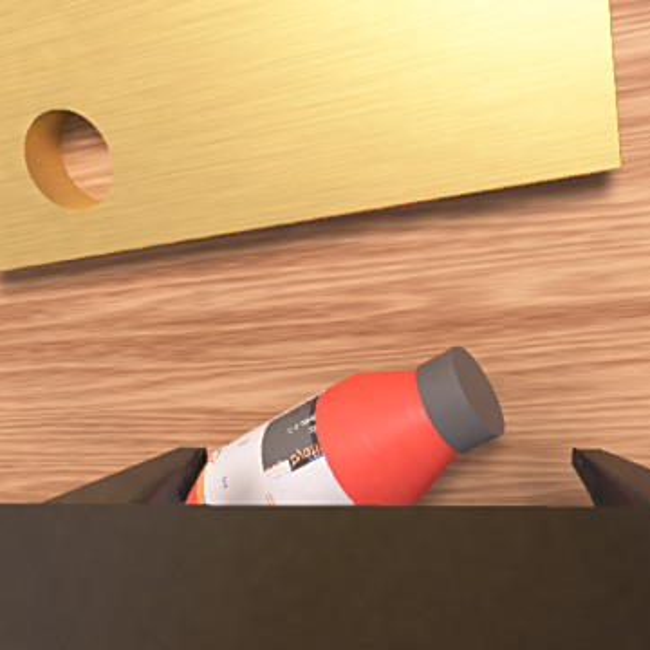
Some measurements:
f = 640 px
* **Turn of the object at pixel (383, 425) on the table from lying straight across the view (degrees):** 36
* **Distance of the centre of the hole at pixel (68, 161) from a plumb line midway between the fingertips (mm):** 130
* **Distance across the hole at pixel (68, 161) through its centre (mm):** 31
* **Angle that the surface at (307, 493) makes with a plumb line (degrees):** 82
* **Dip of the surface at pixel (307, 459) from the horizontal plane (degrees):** 31
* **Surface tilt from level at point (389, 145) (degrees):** 0
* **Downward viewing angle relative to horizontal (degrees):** 63
